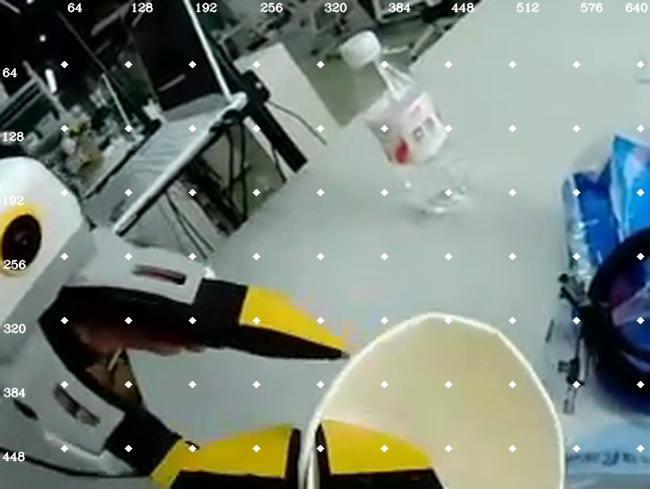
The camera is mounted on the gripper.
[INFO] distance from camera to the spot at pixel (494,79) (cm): 55.7
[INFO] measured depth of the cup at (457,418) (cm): 11.3
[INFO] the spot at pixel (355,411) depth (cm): 10.8
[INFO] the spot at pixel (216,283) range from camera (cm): 19.9
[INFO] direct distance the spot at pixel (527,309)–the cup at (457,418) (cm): 20.3
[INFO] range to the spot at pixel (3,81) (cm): 372.8
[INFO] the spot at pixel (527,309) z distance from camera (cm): 28.9
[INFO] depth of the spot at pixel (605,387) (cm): 19.9
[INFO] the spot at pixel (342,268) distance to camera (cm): 44.5
